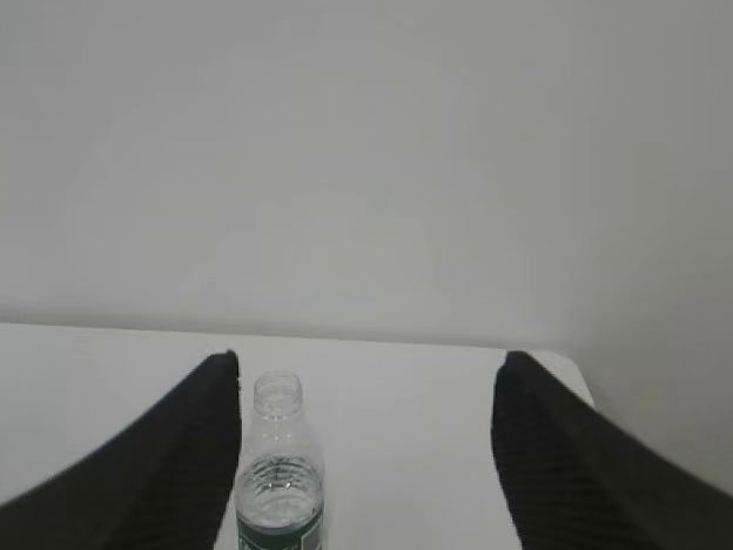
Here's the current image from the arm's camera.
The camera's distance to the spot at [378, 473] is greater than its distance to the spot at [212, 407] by 40.5 cm.
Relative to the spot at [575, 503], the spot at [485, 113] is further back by 44.2 cm.
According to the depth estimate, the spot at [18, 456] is 50.5 cm from the camera.
